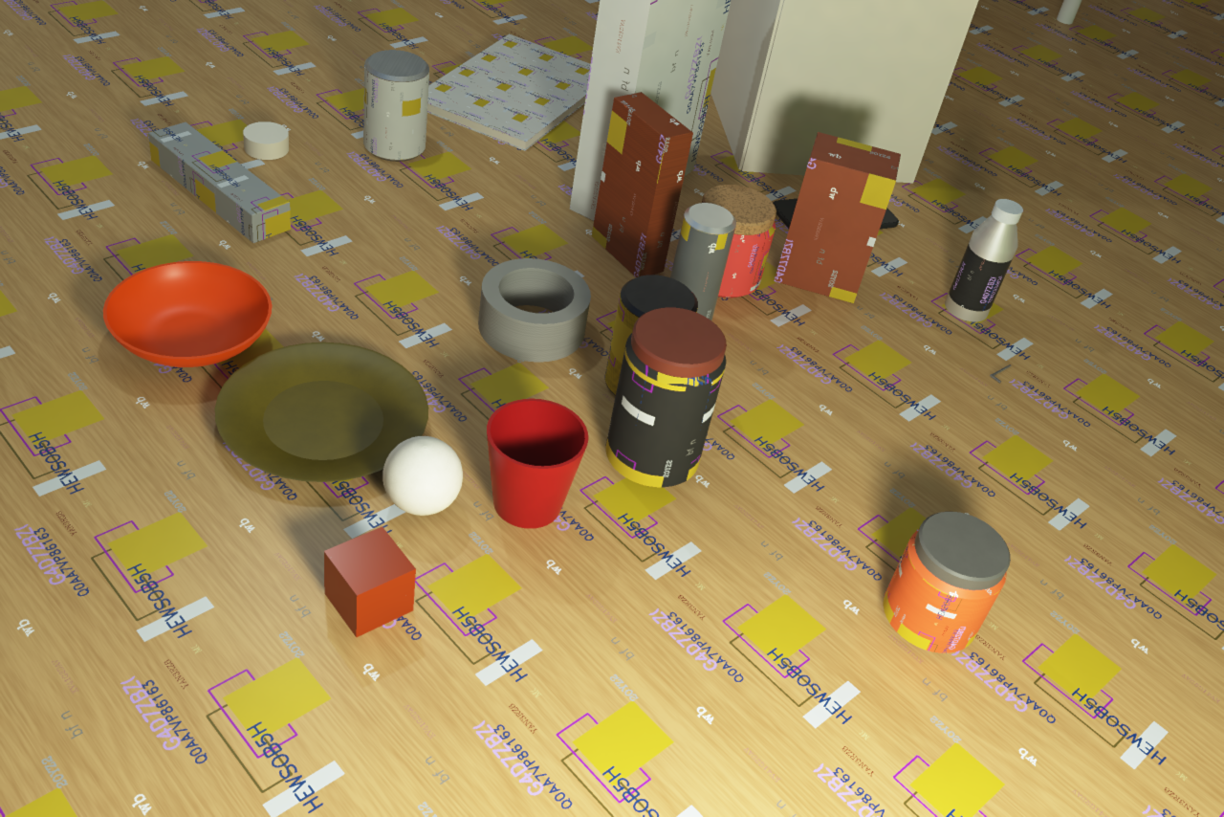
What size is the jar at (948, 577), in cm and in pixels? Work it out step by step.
Physical size: about 11.6 cm
Edge pixels: (915, 645), (978, 518)
Apparent size = sqrt((978 - 915)^2 + (645 - 518)^2) = 142 px
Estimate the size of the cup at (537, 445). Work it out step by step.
Physical size: about 10.9 cm
Edge pixels: (537, 399), (537, 527)
Apparent size = 527 - 399 = 128 px
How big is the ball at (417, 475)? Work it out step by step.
Physical size: about 6.5 cm
Edge pixels: (382, 475), (462, 475)
Apparent size = 462 - 382 = 80 px
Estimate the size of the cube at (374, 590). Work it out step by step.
Physical size: about 7.0 cm
Edge pixels: (350, 539), (388, 621)
Apparent size = sqrt((388 - 350)^2 + (621 - 539)^2) = 90 px
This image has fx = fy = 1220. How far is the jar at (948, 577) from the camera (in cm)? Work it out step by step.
Depth = focal length * physical size / apparent size = 1220 * 11.6 / 142 = 99.7 cm
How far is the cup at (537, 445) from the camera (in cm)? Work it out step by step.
Depth = focal length * physical size / apparent size = 1220 * 10.9 / 128 = 103.9 cm
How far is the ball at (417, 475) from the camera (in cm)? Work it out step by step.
Depth = focal length * physical size / apparent size = 1220 * 6.5 / 80 = 99.1 cm
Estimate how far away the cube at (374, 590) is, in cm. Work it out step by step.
Depth = focal length * physical size / apparent size = 1220 * 7.0 / 90 = 94.9 cm
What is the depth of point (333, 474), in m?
1.036
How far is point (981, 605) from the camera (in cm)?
96.2
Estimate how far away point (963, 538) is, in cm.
97.5
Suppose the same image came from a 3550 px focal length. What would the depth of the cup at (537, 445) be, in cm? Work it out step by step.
Depth = focal length * physical size / apparent size = 3550 * 10.9 / 128 = 302.3 cm
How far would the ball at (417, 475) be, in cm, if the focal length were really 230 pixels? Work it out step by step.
Depth = focal length * physical size / apparent size = 230 * 6.5 / 80 = 18.7 cm
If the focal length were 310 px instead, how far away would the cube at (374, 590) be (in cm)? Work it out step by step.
Depth = focal length * physical size / apparent size = 310 * 7.0 / 90 = 24.1 cm
